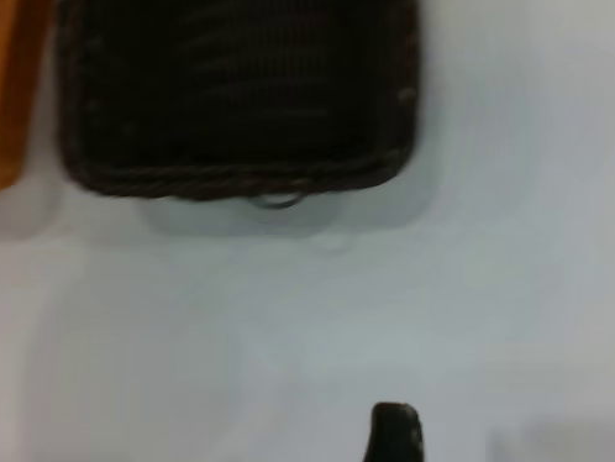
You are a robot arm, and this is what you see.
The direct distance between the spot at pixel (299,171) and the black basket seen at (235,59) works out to 0.124 meters.
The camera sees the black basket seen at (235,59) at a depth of 0.497 meters.
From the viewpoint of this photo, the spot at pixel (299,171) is 0.412 meters away.
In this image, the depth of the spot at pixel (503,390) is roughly 0.428 meters.
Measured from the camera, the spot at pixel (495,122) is 0.459 meters away.
